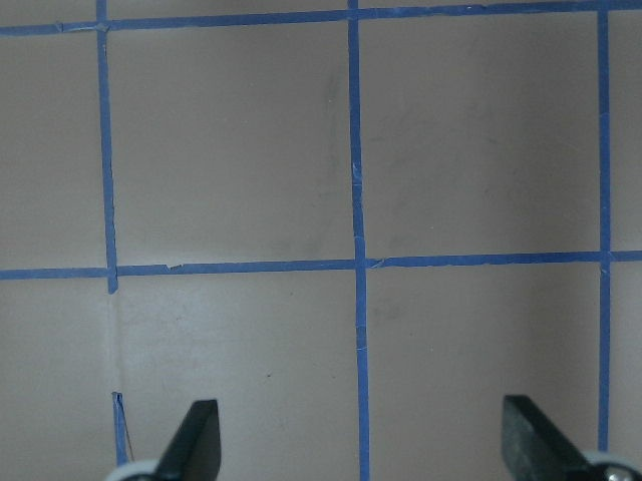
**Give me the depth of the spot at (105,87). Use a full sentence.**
The estimated depth of the spot at (105,87) from the camera is 45.3 cm.

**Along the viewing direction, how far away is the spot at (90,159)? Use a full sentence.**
The range from the camera to the spot at (90,159) is 45.7 cm.

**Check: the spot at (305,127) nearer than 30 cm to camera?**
No

